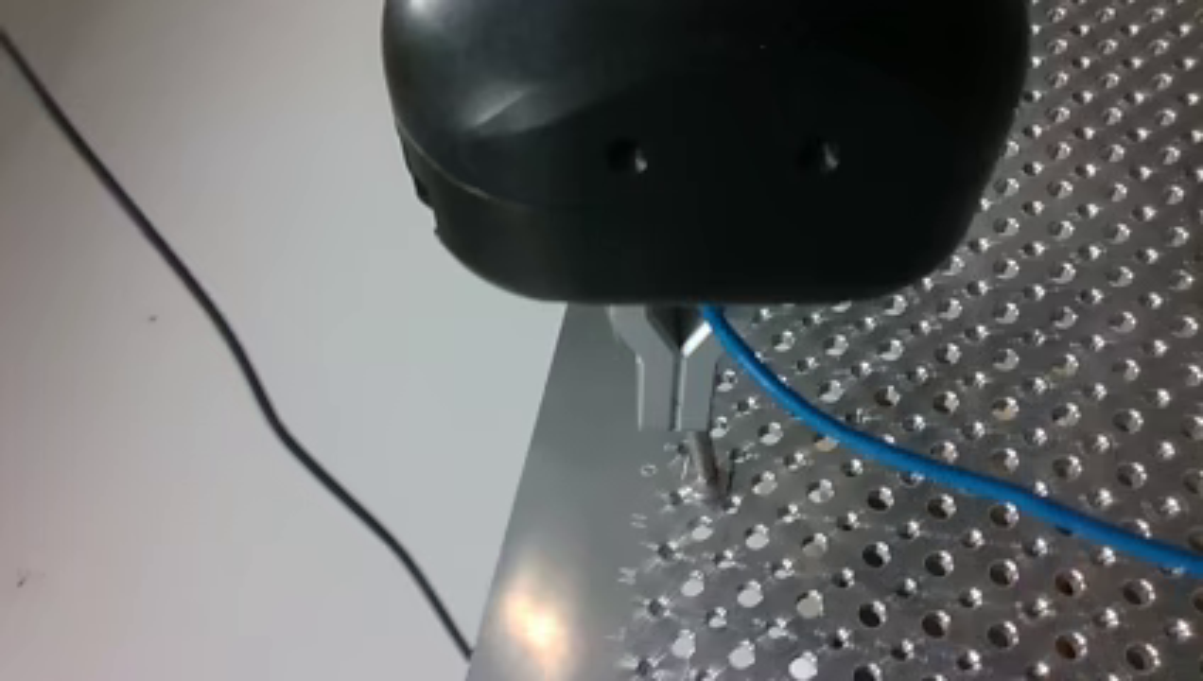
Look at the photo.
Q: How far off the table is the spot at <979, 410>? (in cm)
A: 0.0
